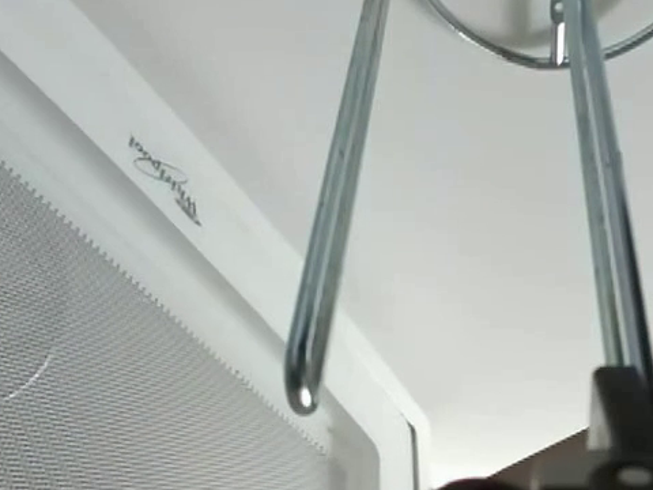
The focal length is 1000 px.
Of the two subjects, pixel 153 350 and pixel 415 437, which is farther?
pixel 415 437

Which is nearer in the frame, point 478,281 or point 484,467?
point 478,281

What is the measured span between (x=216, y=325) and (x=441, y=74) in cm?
13.8

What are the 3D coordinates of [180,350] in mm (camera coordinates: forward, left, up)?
(384, 54, -40)

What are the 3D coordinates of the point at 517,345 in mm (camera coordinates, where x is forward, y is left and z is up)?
(498, -97, -51)

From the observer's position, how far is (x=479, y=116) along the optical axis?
42.6 centimetres

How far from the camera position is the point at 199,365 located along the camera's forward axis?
1.277 ft

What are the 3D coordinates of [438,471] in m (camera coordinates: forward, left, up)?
(0.547, -0.062, -0.127)

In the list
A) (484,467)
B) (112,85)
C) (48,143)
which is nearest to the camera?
(48,143)

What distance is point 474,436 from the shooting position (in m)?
0.535

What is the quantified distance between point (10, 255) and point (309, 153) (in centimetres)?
14.6

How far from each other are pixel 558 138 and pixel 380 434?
0.535ft

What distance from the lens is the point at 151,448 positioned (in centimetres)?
34.3

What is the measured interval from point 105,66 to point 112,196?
0.052 meters

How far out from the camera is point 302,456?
419 millimetres

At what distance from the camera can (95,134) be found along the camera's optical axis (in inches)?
14.45

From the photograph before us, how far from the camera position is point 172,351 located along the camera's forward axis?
37.9 centimetres

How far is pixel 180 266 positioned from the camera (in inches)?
15.70

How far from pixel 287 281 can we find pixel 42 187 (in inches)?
4.84

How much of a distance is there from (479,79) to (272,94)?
0.085m

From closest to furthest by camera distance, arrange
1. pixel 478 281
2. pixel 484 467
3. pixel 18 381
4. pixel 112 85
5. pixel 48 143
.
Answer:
pixel 18 381 → pixel 48 143 → pixel 112 85 → pixel 478 281 → pixel 484 467

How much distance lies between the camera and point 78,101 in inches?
14.52
